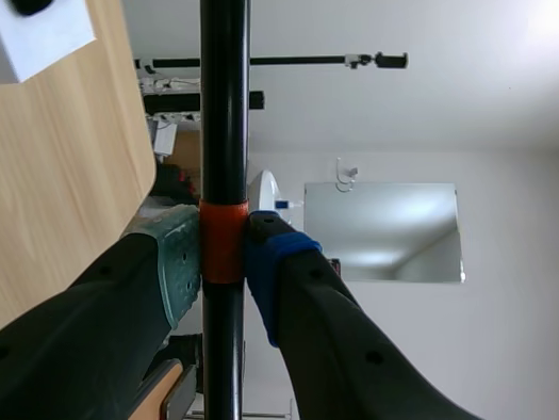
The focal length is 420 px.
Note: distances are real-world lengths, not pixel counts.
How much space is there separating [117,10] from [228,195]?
54.5 centimetres

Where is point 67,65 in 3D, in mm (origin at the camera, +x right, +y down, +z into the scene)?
(-225, -154, 431)

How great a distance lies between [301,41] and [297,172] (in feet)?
3.528

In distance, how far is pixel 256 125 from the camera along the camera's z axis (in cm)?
244.2

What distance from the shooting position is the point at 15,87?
0.352 m

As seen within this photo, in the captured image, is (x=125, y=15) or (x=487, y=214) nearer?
(x=125, y=15)

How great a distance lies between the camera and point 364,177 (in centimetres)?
265.2

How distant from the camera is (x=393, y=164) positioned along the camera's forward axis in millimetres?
2646

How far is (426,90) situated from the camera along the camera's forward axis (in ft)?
6.682

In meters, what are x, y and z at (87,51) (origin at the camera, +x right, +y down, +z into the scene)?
(-0.222, -0.183, 0.470)

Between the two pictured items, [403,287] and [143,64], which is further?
[403,287]

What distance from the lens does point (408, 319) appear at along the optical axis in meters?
2.418

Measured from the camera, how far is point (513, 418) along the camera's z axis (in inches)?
87.91

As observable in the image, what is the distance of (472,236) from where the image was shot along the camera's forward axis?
2.489m

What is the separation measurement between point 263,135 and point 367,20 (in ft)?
3.472

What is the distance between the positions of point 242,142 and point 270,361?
2.420 m

